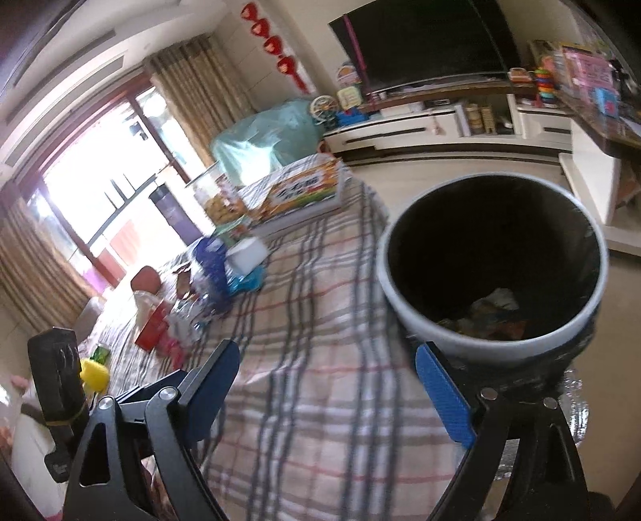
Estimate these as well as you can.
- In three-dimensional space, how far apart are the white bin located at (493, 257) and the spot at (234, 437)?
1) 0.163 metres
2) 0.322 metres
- 2) 0.322 metres
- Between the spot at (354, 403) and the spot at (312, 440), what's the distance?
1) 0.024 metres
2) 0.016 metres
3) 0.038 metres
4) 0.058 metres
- 3) 0.038 metres
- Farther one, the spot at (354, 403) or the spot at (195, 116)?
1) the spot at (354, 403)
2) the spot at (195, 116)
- 2) the spot at (195, 116)
